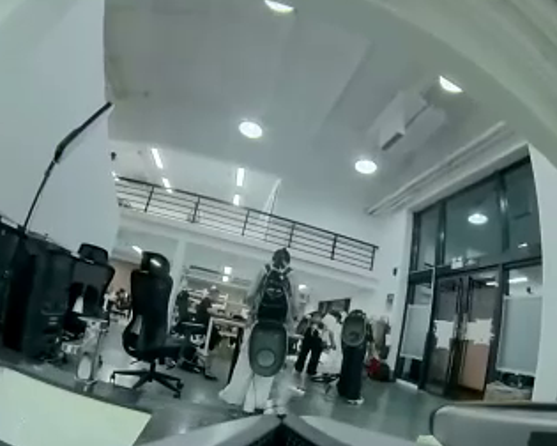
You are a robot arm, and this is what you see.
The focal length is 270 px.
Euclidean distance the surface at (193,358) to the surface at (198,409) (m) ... 3.0
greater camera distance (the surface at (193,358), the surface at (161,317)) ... surface at (193,358)
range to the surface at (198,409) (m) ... 0.6
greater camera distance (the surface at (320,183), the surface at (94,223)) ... surface at (320,183)
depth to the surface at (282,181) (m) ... 8.1
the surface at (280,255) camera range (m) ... 2.5
